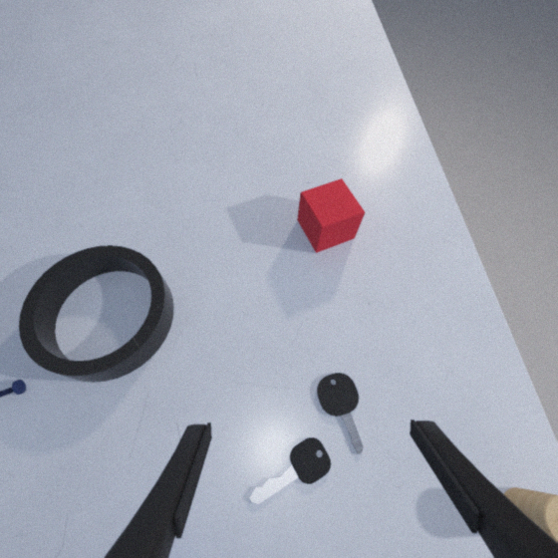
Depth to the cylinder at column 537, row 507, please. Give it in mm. around 169 mm
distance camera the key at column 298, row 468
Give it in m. around 0.197 m
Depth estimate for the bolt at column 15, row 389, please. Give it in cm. around 20.9 cm
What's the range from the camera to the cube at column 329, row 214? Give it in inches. around 9.5 in
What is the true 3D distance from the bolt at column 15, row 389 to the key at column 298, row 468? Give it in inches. around 7.4 in
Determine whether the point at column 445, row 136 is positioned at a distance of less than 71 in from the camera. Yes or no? yes
